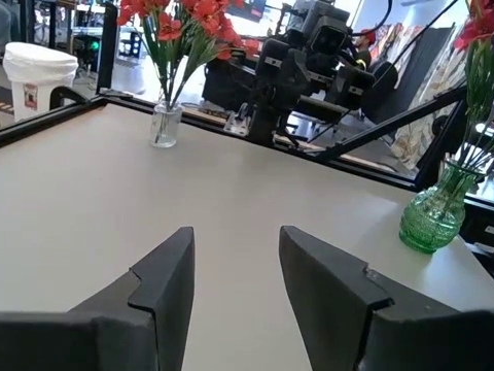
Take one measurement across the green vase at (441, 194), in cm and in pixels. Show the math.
Real size ≈ 13.4 cm
Edge pixels: (418, 251), (455, 163)
Size in pixels = sqrt((455 - 418)^2 + (251 - 163)^2) = 95 px
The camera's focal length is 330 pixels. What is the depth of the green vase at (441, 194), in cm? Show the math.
Distance = focal length * real size / size in pixels = 330 * 13.4 / 95 = 46.5 cm
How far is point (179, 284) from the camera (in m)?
0.079
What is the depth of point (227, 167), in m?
0.592
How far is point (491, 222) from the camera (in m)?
0.693
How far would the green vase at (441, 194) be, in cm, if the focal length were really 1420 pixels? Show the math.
Distance = focal length * real size / size in pixels = 1420 * 13.4 / 95 = 200.3 cm
